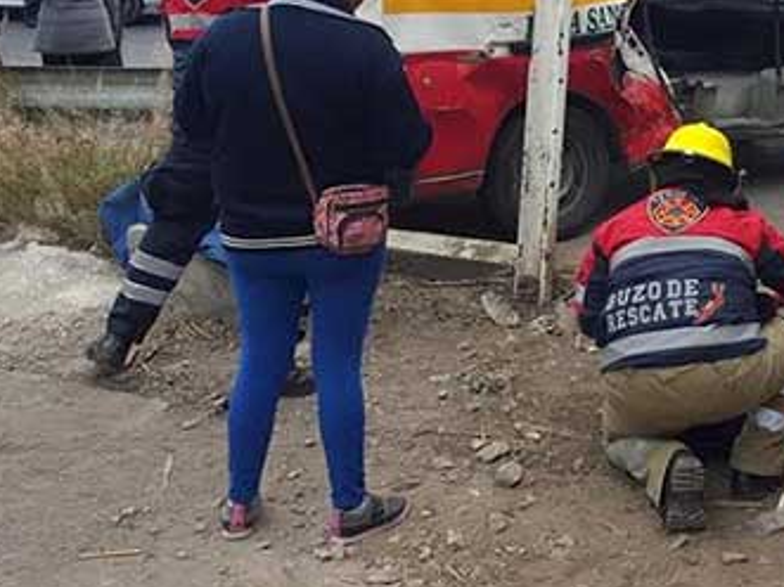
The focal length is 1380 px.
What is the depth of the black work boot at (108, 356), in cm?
448.4
